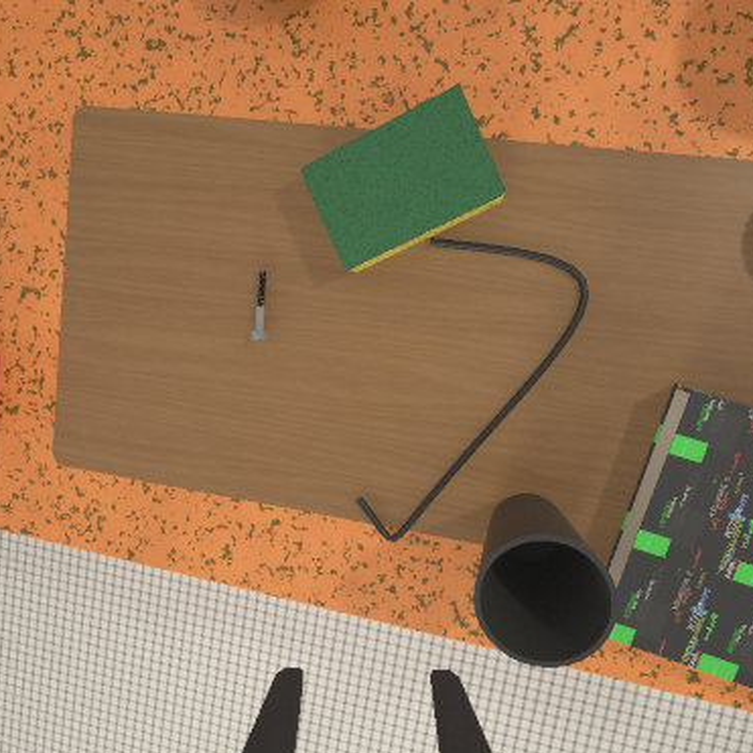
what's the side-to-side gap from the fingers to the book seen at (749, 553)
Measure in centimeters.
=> My estimate is 21.2 cm right.
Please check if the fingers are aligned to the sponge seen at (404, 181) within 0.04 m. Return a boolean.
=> false
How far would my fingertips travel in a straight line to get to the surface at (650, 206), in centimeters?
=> 34.9 cm in a straight line.
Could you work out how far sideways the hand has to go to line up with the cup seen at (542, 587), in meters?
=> Estimate: 0.104 m right.
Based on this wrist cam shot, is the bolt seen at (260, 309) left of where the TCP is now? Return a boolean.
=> true
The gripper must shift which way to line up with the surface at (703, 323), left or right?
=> Hmm, right.
